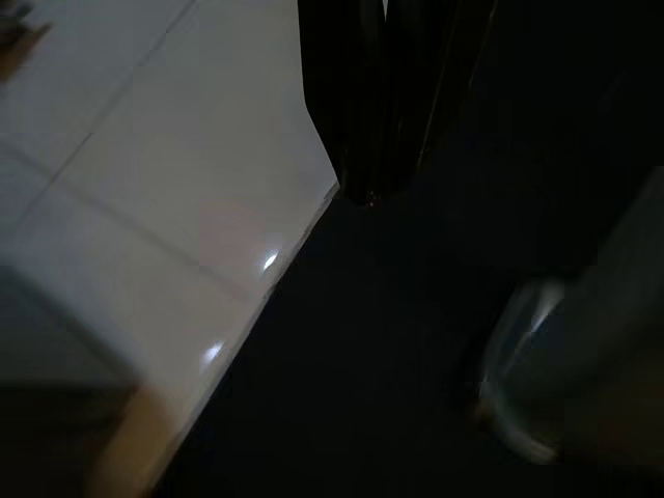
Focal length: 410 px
**Find the depth of the surface at (x=173, y=27).**
93.6 cm

**Distance of the surface at (x=236, y=90) from the lens?**
83.5 cm

**Calculate the distance from the surface at (x=606, y=89) to the surface at (x=146, y=278).**
90.5 cm

**If I'm looking through this camera, how far away is the surface at (x=203, y=112)?**
83.5 cm

**Quick check: how far is the surface at (x=236, y=90) from the surface at (x=185, y=156)?**
16.8 cm

